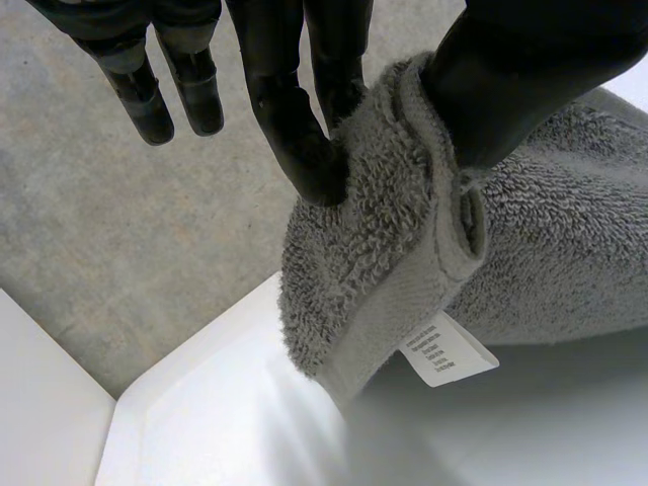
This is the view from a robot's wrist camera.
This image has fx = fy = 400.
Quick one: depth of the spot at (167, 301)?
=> ~68.9 centimetres
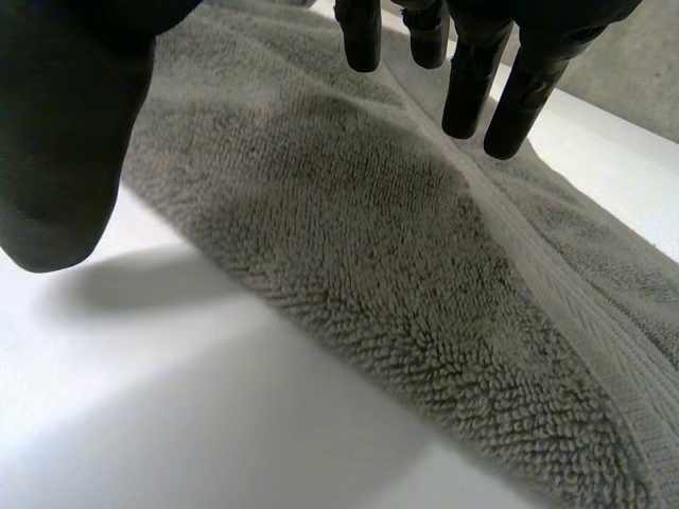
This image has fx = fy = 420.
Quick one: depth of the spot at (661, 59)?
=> ~47.9 centimetres
